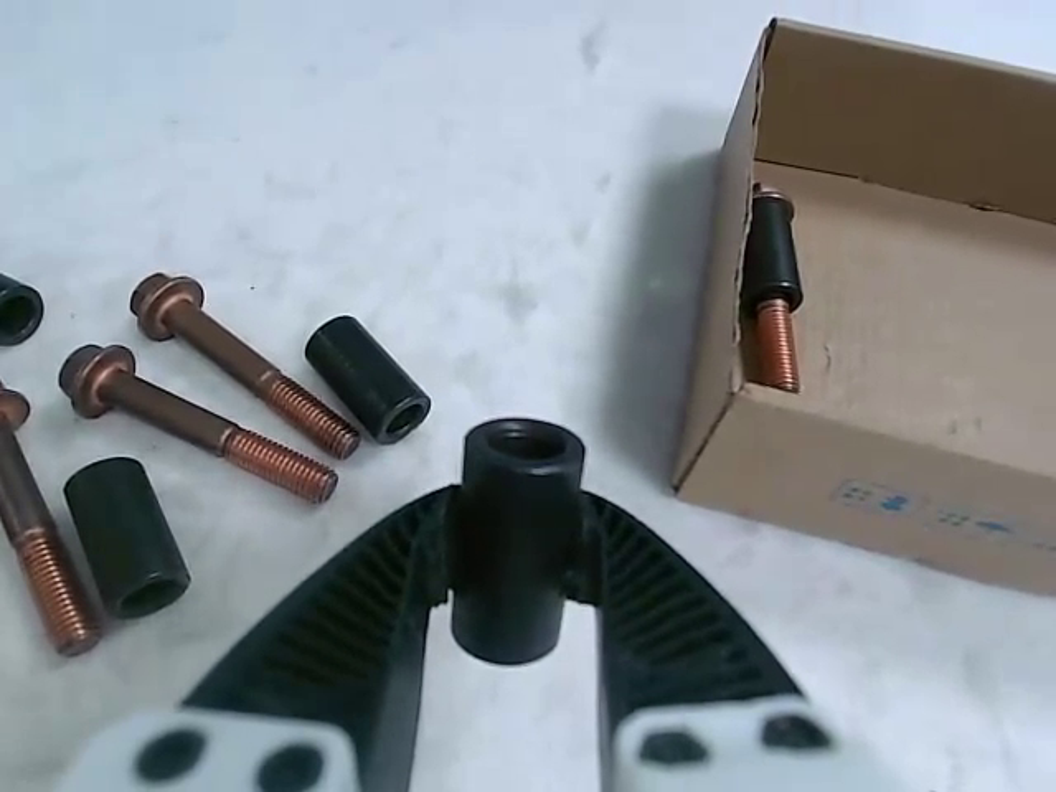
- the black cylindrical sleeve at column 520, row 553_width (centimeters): 2.0
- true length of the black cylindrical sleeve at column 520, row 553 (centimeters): 4.1
